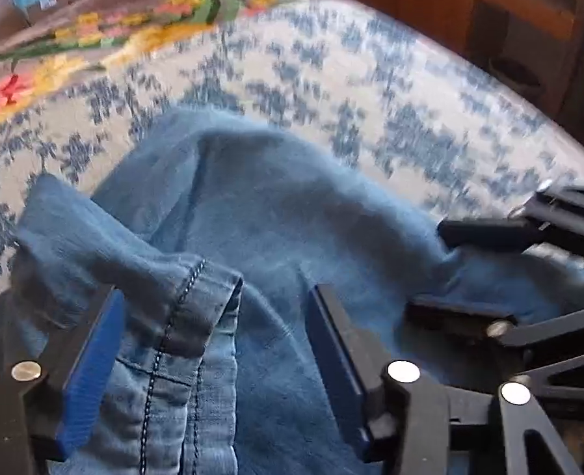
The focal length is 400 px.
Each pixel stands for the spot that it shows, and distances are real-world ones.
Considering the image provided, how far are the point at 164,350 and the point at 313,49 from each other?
1.047ft

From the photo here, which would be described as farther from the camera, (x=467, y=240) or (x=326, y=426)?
(x=467, y=240)

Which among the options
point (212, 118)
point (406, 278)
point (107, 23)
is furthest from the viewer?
point (107, 23)

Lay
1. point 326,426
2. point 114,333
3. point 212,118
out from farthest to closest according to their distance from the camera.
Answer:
point 212,118, point 326,426, point 114,333

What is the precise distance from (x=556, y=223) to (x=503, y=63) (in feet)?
4.767

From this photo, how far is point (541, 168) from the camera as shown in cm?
28.5

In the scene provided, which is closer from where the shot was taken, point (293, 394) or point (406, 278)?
point (293, 394)

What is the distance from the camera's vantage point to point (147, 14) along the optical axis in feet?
3.286

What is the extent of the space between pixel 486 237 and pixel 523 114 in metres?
0.208

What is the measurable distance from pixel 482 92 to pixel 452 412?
34.6cm

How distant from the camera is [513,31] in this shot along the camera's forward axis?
46.09 inches

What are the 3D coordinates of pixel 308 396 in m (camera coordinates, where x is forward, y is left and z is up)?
(0.150, -0.008, -0.062)

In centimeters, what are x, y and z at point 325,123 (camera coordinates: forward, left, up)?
(29.2, -2.7, 8.4)

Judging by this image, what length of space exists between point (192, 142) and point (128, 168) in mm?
40

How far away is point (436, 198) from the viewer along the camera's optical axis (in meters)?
0.256

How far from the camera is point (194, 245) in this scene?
19.2cm

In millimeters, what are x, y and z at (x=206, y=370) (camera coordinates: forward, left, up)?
(140, 30, -49)

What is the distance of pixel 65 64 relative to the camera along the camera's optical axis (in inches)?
33.02

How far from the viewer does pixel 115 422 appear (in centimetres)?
11.7

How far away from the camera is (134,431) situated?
11.7cm

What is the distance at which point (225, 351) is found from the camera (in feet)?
0.482

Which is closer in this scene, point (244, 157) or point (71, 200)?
point (71, 200)

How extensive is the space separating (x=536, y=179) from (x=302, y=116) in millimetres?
197
